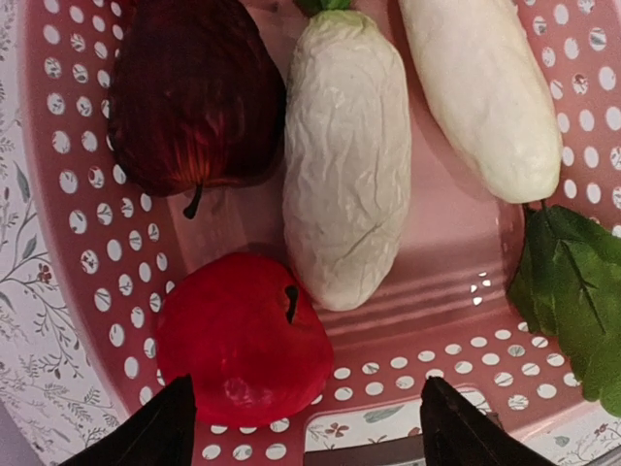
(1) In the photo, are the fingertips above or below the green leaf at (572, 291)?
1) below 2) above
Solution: 1
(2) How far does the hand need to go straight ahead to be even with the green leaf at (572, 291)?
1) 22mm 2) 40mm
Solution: 1
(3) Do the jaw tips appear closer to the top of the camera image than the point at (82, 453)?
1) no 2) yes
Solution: 2
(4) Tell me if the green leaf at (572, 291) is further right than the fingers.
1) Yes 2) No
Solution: 1
